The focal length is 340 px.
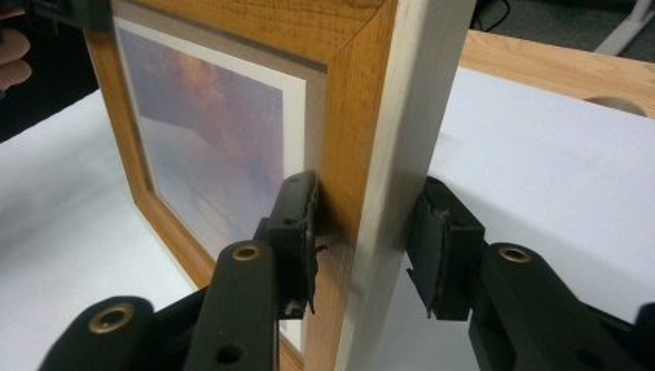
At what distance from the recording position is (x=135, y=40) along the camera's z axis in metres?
0.202

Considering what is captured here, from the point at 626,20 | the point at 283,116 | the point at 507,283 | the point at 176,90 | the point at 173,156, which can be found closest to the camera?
the point at 507,283

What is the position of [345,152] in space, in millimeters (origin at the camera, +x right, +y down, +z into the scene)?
(5, -8, 85)

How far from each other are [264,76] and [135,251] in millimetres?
231

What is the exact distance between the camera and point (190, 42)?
0.162 m

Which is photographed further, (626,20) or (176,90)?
(626,20)

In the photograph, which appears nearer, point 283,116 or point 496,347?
point 496,347

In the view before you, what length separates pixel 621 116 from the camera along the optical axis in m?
0.251

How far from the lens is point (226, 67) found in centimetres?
13.8

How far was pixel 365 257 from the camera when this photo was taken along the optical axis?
0.287 ft

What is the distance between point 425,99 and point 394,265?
0.049 m

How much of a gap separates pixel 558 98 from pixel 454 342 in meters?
0.223

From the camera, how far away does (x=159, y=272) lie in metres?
0.254

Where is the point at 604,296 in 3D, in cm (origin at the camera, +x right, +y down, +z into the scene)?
(14.9, 6.0, 17.9)

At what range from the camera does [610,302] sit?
0.579 feet

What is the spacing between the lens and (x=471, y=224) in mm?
74

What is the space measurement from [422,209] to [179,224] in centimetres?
21.2

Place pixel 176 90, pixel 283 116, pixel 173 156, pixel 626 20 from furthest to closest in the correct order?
pixel 626 20
pixel 173 156
pixel 176 90
pixel 283 116

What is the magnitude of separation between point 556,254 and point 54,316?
1.152 feet

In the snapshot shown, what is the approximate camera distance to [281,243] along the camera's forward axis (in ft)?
0.239

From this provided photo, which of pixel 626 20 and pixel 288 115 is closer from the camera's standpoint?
pixel 288 115

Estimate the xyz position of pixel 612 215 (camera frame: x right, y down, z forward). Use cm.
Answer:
(17.6, 1.9, 20.5)

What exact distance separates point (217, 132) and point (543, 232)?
0.664 ft
